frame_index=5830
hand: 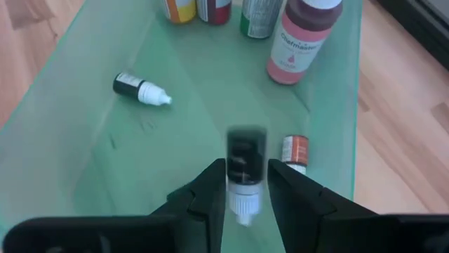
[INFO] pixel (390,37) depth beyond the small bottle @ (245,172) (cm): 14.0
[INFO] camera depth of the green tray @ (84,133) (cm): 18.7
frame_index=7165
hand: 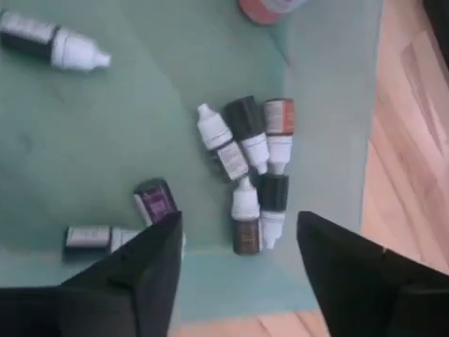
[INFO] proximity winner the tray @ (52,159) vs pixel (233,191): tray @ (52,159)
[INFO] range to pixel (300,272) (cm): 22.8
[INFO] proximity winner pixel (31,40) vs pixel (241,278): pixel (31,40)
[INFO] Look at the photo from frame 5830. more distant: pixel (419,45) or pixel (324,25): pixel (419,45)
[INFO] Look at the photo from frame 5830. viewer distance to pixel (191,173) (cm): 17.9
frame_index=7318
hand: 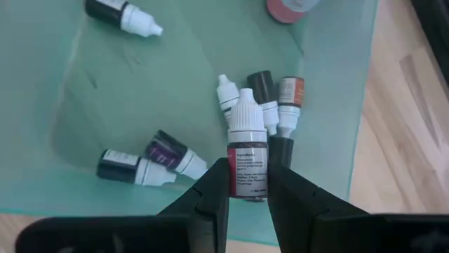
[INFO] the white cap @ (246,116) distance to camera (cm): 10.0
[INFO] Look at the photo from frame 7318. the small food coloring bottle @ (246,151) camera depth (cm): 9.4
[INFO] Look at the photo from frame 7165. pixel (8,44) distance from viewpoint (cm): 13.4
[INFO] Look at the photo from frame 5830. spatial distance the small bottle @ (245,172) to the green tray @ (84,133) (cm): 15.6
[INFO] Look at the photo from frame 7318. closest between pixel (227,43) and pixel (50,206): pixel (50,206)
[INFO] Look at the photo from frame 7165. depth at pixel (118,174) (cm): 17.1
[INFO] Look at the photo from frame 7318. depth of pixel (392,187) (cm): 21.9
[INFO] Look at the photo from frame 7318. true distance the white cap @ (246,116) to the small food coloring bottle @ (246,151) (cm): 1.5
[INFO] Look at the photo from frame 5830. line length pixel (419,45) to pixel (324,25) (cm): 16.5
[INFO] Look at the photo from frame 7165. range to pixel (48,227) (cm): 15.8
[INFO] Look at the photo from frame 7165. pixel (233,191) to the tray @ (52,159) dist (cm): 10.5
